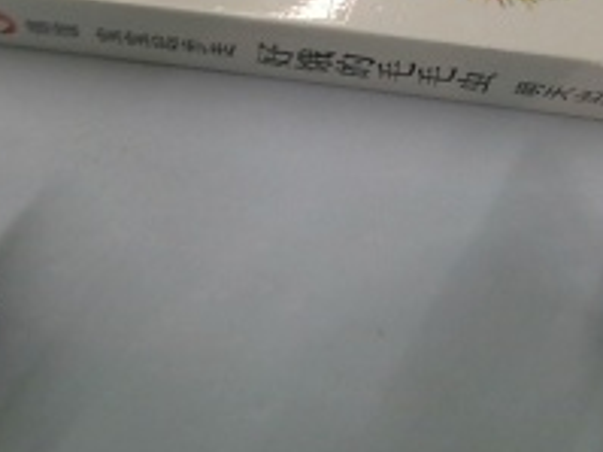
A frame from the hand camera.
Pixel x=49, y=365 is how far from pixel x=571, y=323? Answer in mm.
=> Just about 77mm.
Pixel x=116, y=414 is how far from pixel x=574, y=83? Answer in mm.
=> Just about 85mm.
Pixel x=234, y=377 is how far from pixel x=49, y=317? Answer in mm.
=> Just about 29mm.
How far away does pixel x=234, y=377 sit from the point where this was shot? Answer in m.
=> Roughly 0.096m from the viewpoint.
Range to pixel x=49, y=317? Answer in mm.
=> Depth: 96mm.
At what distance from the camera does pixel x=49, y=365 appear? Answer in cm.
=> I'd say 9.4cm.
